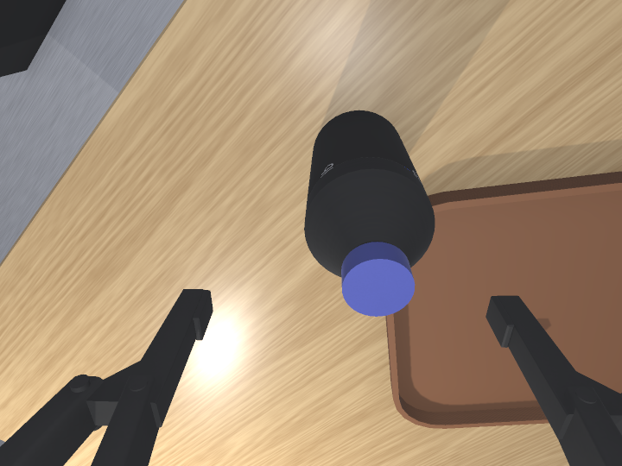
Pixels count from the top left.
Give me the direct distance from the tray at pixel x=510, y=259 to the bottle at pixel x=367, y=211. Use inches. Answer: 8.6 in
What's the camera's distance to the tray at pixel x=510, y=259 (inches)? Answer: 13.7 in
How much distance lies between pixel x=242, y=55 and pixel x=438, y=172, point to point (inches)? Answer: 6.5 in
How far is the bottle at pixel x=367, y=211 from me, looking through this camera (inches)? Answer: 7.4 in
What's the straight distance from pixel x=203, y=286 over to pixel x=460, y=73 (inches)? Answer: 10.8 in
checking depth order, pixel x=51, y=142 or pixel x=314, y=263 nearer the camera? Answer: Pixel x=314, y=263
